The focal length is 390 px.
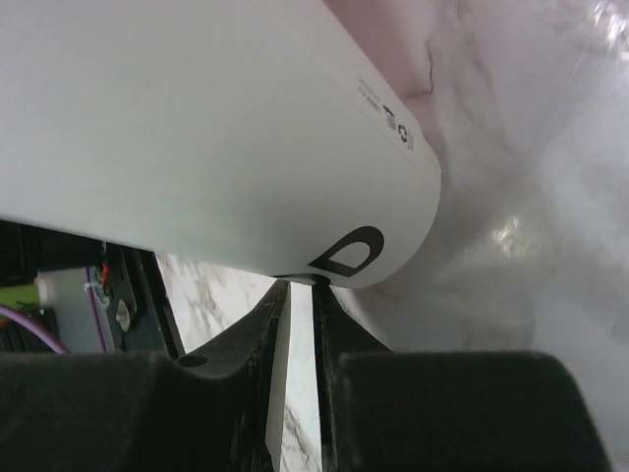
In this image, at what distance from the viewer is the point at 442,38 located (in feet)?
0.414

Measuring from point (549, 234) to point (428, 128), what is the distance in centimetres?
5.2

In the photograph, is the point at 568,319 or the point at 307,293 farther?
the point at 307,293

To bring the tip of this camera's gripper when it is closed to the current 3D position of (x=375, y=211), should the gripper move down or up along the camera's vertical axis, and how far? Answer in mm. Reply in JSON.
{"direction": "up", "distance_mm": 26}

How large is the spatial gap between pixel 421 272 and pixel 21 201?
116mm

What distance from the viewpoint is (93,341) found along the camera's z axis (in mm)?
468

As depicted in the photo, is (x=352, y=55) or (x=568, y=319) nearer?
(x=352, y=55)

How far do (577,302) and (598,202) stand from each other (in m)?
0.027

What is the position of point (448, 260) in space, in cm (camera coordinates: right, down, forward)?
(4.5, 0.7, 13.0)

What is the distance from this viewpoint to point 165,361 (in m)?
0.039

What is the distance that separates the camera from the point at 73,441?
30 mm

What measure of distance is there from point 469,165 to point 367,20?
0.236 feet

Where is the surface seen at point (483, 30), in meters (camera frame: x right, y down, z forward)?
(0.051, -0.063, 0.117)

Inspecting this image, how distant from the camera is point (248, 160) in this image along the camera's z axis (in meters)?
0.070

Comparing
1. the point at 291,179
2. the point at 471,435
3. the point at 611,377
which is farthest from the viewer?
the point at 611,377

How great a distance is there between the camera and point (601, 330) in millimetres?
100

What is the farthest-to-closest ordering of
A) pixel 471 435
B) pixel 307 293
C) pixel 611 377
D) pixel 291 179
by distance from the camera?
pixel 307 293 → pixel 611 377 → pixel 291 179 → pixel 471 435

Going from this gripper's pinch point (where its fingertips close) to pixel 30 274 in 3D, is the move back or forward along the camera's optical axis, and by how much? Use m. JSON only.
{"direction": "forward", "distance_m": 0.181}

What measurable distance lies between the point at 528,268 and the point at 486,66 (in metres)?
0.063

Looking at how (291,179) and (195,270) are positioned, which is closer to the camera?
(291,179)

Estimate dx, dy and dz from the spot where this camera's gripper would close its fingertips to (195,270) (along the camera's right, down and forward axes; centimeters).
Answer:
(-7.9, 0.3, 11.8)

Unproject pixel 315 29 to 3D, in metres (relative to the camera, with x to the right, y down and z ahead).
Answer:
(0.000, -0.041, 0.075)

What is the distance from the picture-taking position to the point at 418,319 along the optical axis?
0.461ft

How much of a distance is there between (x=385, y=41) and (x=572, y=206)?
0.284 ft

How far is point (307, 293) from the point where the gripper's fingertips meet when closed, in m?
0.036

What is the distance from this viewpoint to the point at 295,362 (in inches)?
7.65

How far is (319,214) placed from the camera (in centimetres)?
8.8
